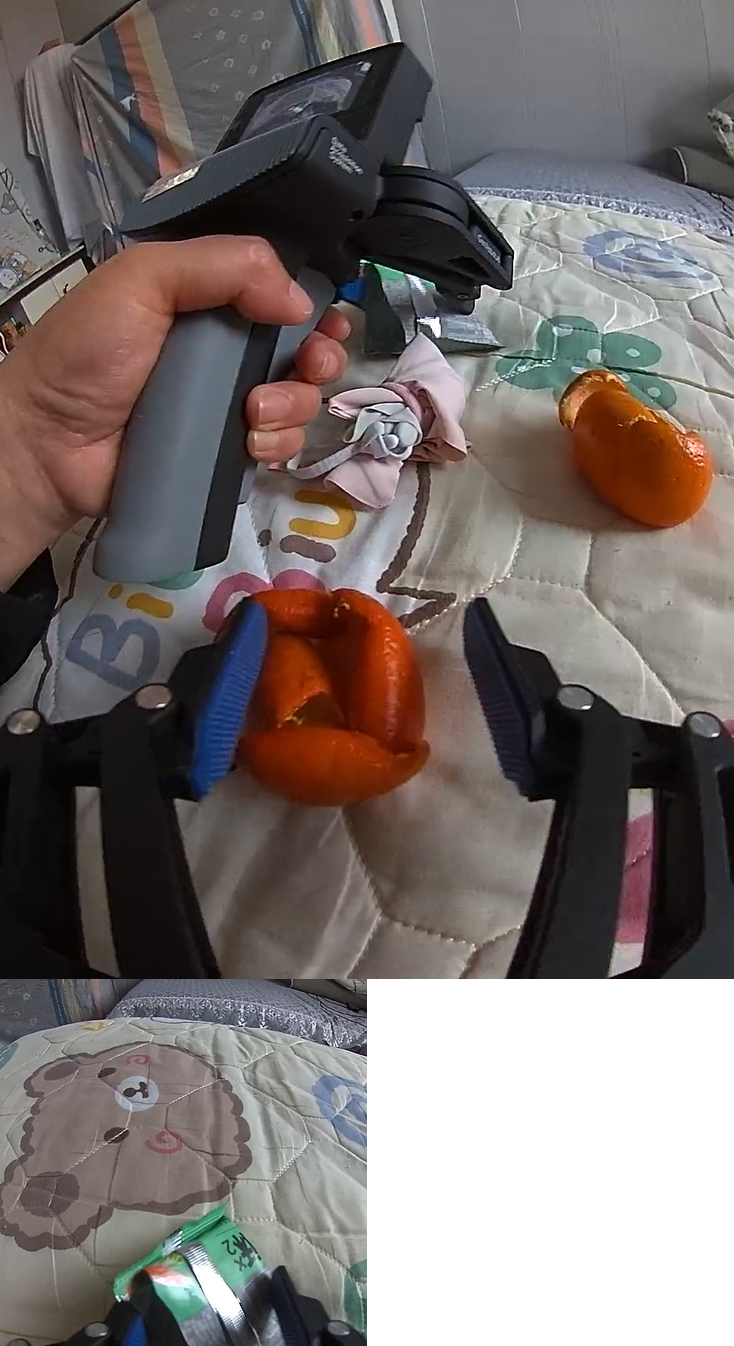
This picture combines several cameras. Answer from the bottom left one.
The range from the camera to the bear-print quilt at pixel (x=307, y=1181) is 16.5 cm.
In the comparison between the spot at (x=149, y=1029) and the spot at (x=148, y=1075), the closer to the camera is the spot at (x=148, y=1075).
The spot at (x=11, y=1029) has a depth from the camera of 124.9 cm.
Given the spot at (x=39, y=1121) and the spot at (x=5, y=1302), the farther one from the lens is the spot at (x=39, y=1121).
In the comparison between the spot at (x=223, y=1113) and the spot at (x=29, y=1218), the closer to the camera is the spot at (x=29, y=1218).
The direct distance between the spot at (x=39, y=1121) and the spot at (x=149, y=1029) works out to 18.4 cm.
